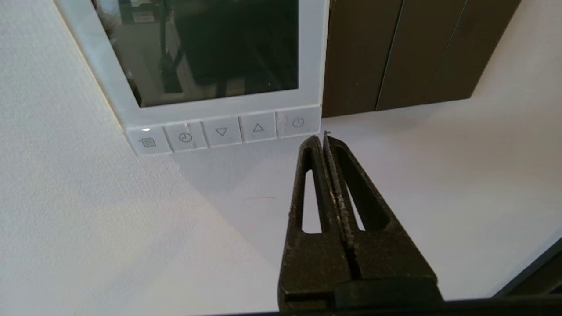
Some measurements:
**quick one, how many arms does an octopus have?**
Eight

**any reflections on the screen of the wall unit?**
Yes, the dark glossy screen shows reflections of the room.

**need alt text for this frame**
A black robot gripper in front of a white wall-mounted control unit with a row of buttons, next to a dark brown panel.

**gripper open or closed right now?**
Closed, or very nearly

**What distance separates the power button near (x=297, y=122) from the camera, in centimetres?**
about 13.7 cm

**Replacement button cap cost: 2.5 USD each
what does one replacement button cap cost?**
One replacement button cap costs 2.5 USD.

